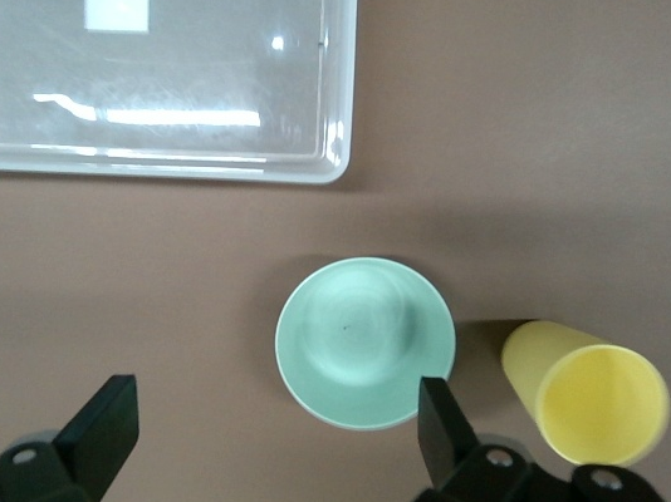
Would you agree or disagree that, from the camera's view, the yellow cup is not on the gripper's left?
Answer:
agree
Which way should the yellow cup be pushed to move it toward the nearest side edge of the photo, right or left?
Answer:
right
